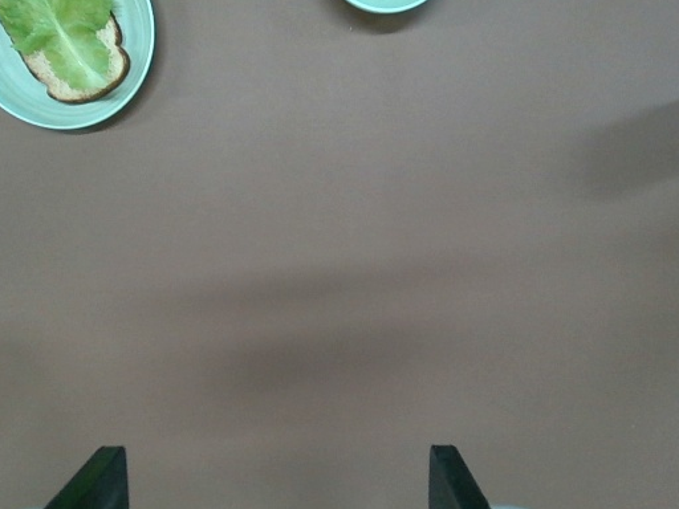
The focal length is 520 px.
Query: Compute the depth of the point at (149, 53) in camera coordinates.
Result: 0.510 meters
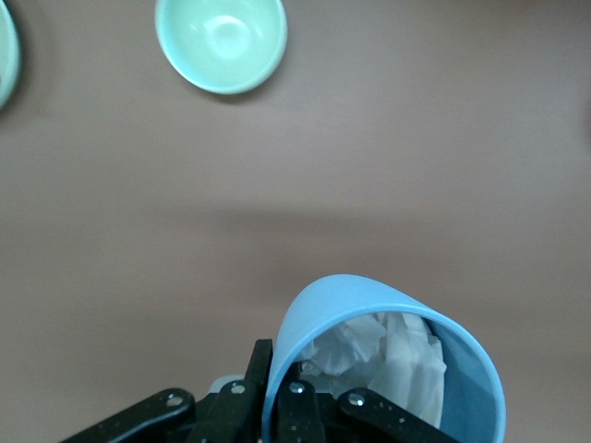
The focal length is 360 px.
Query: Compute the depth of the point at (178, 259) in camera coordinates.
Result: 0.490 meters
